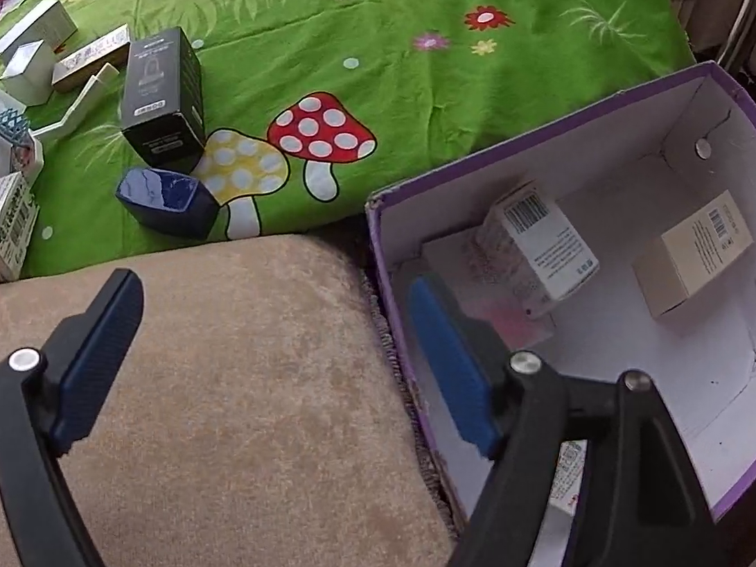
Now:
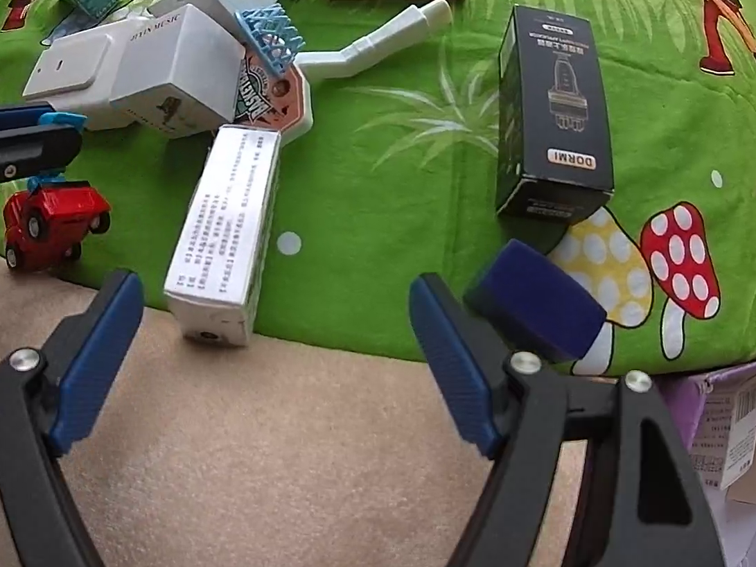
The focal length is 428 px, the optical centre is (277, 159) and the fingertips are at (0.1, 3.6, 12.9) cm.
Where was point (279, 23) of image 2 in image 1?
[9, 117]
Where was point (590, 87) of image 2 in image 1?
[168, 64]
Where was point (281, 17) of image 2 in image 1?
[10, 113]
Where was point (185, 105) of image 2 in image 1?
out of view
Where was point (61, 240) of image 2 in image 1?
out of view
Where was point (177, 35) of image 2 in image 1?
out of view
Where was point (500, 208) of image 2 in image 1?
[149, 161]
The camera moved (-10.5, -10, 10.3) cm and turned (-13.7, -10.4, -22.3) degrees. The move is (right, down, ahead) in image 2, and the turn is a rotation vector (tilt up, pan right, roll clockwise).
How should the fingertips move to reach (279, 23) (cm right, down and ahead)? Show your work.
Same point in image 1: (9, 117)
Lens distortion: too large to triangulate
Depth by eye ≈ 16.1 cm
Right of the camera ≈ 0.1 cm
Down from the camera ≈ -5.3 cm
From the fingertips = (right, down, depth) - fingertips = (0.1, -5.3, 16.1) - (0.1, 3.6, 12.9) = (0.0, -8.9, 3.2) cm
Between the fingers? no
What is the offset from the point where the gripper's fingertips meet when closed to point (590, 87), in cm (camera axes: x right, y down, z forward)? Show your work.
Same point in image 1: (168, 64)
Lens distortion: too large to triangulate
Depth by eye ≈ 13.0 cm
Right of the camera ≈ 12.0 cm
Down from the camera ≈ -2.8 cm
From the fingertips = (right, down, depth) - fingertips = (12.0, -2.8, 13.0) - (0.1, 3.6, 12.9) = (11.9, -6.4, 0.1) cm
Between the fingers? no
